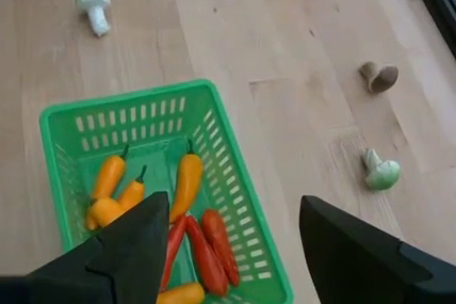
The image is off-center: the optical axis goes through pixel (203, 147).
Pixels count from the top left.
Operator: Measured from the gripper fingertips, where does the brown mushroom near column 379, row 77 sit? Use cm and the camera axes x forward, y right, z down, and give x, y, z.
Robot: (21.1, 15.0, -8.4)
